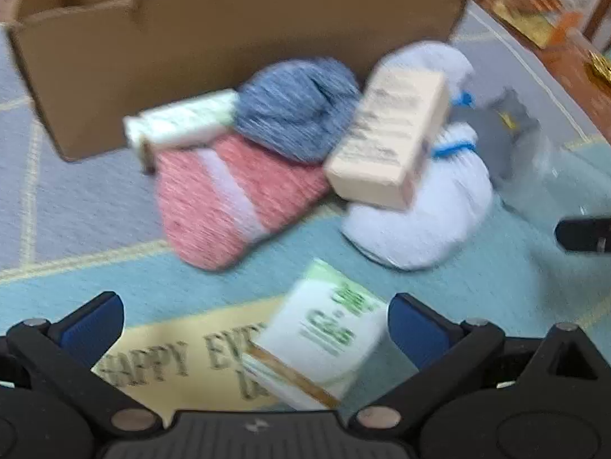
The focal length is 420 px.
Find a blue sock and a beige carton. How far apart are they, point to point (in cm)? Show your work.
Blue sock: at (294, 106), depth ≈ 18.2 cm
Beige carton: at (389, 134), depth ≈ 19.2 cm
Gap in the image plane ≈ 4.8 cm
Depth gap = 19.2 − 18.2 = 1.0 cm
Distance = √(gap in the image plane² + depth gap²) = √(4.8² + 1.0²) = 4.9 cm
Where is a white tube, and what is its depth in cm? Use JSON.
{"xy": [182, 123], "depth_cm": 21.4}
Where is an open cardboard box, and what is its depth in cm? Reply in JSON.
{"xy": [238, 5], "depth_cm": 19.5}
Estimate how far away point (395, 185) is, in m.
0.176
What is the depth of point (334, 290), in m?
0.186
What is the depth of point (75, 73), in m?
0.197
